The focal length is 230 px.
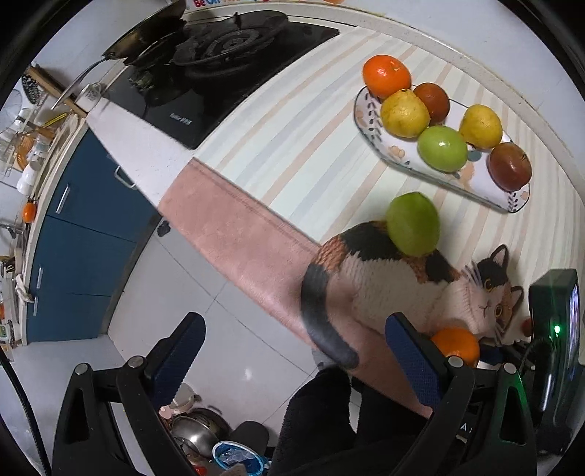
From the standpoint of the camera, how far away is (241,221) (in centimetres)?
24.8

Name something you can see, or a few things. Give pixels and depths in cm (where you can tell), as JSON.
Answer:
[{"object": "green apple", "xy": [413, 223], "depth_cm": 17.1}, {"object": "striped counter", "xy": [292, 139], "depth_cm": 25.8}, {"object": "gas hob", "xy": [227, 48]}, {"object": "oval plate", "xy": [438, 175], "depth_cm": 20.7}]

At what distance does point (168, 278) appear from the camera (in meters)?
1.109

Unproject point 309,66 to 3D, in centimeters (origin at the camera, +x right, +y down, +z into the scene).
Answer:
(2.5, -30.2, 28.2)

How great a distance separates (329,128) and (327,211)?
114mm

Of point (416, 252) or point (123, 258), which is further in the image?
point (123, 258)

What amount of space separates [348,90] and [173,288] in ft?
3.937

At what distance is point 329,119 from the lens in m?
0.256

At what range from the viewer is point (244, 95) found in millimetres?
282

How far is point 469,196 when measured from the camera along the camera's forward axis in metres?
0.212

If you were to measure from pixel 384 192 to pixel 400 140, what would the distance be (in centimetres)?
7.7

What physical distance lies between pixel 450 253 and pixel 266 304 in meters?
0.211

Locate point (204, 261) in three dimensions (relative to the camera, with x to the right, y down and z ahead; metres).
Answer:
(-0.463, 0.065, 1.091)

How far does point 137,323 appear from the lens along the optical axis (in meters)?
1.103

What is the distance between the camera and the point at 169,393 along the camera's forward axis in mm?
63

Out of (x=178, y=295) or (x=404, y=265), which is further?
(x=178, y=295)

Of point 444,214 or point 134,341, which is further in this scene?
point 134,341

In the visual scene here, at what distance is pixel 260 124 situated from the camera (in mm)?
270
